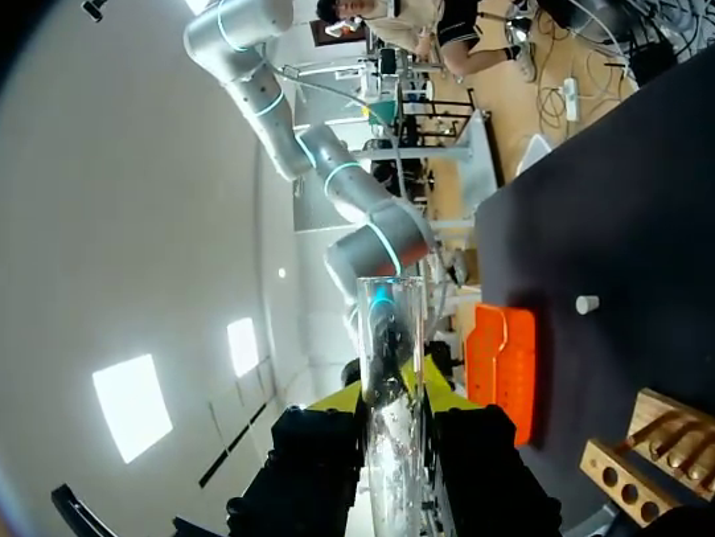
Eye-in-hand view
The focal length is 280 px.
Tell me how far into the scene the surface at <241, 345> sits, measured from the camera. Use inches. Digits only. 114.5
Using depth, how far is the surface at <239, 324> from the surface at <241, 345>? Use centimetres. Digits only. 23.9
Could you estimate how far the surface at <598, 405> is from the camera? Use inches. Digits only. 8.8
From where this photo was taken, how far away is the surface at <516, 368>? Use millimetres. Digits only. 387
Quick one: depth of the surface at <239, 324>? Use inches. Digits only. 116.8
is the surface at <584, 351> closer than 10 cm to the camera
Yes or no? No.
